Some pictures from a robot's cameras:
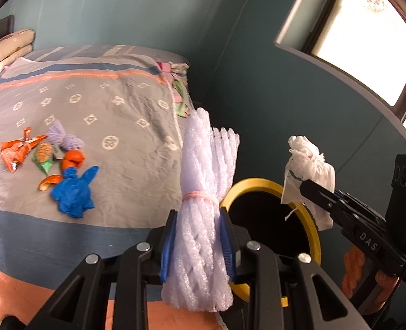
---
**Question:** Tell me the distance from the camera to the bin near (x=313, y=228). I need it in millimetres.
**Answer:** 333 millimetres

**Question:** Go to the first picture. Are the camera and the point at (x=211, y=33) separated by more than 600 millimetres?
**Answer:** Yes

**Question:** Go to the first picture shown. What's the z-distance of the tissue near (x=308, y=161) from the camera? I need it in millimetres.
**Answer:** 159 millimetres

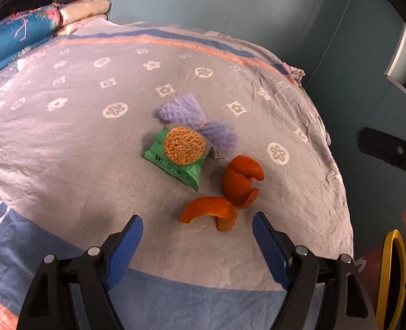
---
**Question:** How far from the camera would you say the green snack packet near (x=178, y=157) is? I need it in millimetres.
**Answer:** 187 millimetres

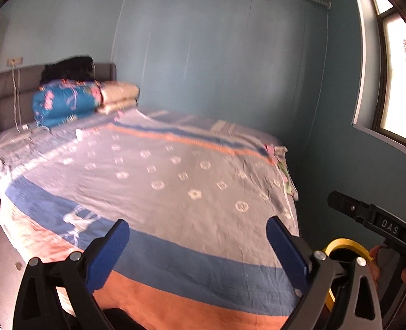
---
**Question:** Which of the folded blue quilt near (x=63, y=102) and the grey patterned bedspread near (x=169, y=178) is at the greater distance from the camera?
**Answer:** The folded blue quilt

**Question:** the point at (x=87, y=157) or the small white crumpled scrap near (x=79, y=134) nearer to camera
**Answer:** The point at (x=87, y=157)

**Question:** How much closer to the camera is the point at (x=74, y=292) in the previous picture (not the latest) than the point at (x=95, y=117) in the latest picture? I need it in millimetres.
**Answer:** 1242 millimetres

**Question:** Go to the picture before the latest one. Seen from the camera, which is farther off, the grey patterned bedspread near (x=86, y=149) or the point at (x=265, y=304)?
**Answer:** The grey patterned bedspread near (x=86, y=149)

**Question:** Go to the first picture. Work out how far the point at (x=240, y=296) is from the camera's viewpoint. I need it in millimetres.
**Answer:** 193 millimetres

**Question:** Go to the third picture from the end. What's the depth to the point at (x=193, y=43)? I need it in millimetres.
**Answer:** 1295 millimetres

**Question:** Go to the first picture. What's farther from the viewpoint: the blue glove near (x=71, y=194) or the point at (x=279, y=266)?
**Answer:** The blue glove near (x=71, y=194)

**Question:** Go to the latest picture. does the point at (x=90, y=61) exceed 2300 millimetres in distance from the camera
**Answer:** No

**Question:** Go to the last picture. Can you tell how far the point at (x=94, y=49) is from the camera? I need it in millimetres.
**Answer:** 1589 millimetres

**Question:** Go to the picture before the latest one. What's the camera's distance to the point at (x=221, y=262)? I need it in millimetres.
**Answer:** 153 millimetres

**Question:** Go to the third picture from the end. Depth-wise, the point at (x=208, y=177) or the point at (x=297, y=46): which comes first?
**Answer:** The point at (x=208, y=177)

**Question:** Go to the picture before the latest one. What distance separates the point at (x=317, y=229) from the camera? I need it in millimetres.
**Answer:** 203 millimetres

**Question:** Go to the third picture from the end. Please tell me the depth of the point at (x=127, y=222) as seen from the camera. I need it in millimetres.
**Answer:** 267 millimetres

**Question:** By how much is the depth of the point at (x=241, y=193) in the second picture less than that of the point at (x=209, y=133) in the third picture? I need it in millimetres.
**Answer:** 850 millimetres

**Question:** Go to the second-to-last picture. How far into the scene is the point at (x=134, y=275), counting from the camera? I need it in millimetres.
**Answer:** 123 millimetres

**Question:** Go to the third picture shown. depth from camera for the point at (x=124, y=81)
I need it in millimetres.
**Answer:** 2016 millimetres

